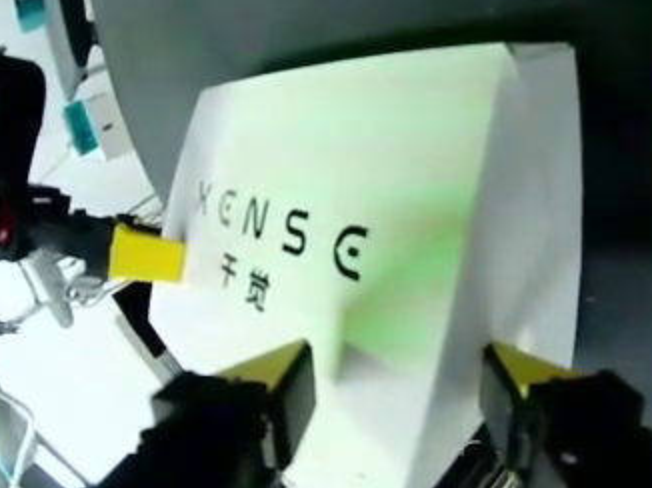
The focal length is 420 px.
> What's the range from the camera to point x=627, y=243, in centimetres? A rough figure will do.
I'd estimate 12 cm.
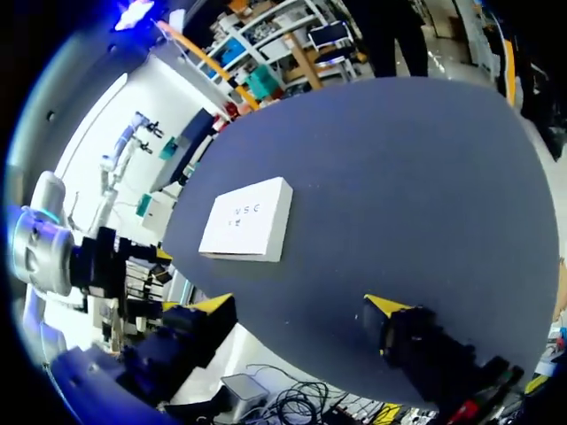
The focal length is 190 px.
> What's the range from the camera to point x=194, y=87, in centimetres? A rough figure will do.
I'd estimate 227 cm.
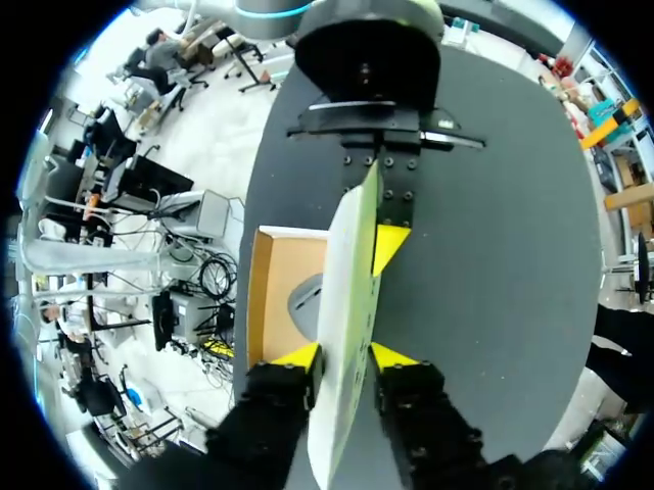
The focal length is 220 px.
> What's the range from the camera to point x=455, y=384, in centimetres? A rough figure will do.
I'd estimate 23 cm.
